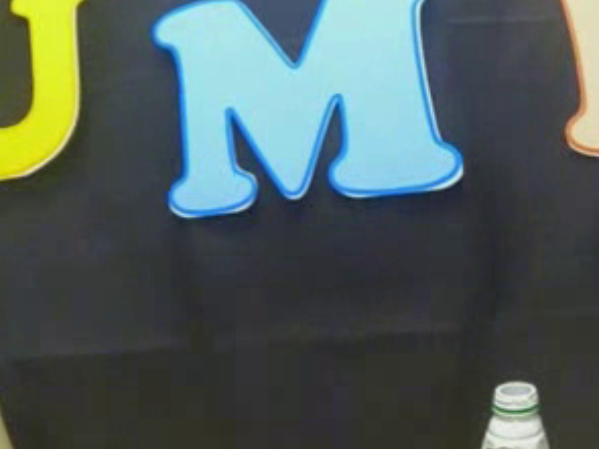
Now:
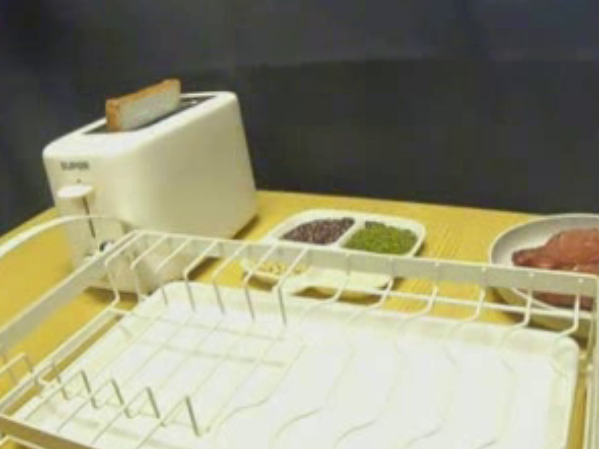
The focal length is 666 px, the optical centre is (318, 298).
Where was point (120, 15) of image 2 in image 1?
out of view
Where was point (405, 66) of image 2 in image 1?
[139, 349]
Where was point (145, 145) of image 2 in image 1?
out of view
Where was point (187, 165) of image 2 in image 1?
out of view
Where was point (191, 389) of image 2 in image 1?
out of view
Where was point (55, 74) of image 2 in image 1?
out of view
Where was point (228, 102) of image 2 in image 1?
out of view
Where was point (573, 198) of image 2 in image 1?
out of view
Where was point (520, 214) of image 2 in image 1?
out of view
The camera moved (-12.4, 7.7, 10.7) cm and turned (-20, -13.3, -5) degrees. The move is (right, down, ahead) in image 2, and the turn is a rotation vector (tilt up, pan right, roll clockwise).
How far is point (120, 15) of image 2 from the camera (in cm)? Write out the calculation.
Same point in image 1: out of view, so can't triangulate
Depth ≈ 81.2 cm
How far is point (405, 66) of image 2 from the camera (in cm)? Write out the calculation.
Same point in image 1: (139, 349)
Lens distortion: too large to triangulate
Depth ≈ 71.6 cm
